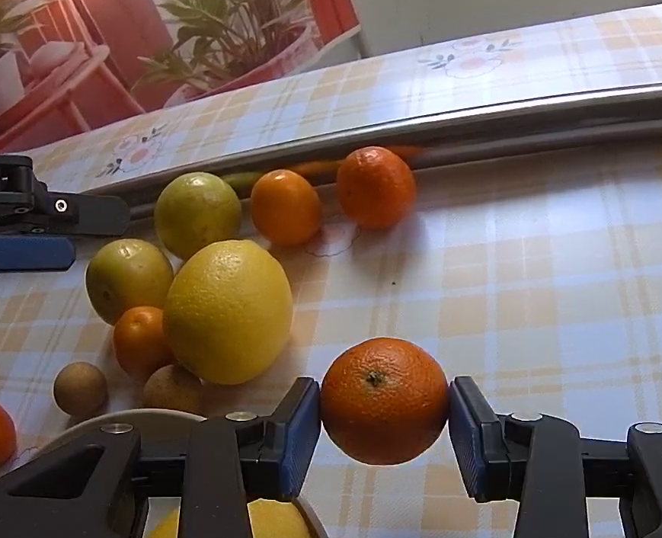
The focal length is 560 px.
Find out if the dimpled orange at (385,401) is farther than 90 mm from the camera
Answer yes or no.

Yes.

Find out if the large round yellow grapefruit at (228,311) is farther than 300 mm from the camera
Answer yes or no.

No.

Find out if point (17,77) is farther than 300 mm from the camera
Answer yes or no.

Yes.

